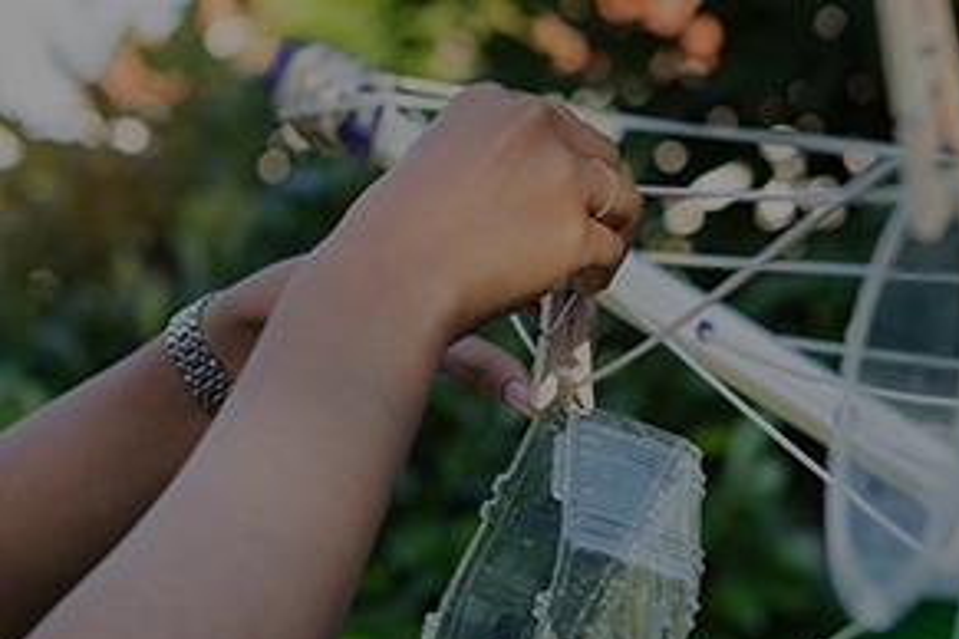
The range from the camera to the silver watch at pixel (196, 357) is 1.90 meters.
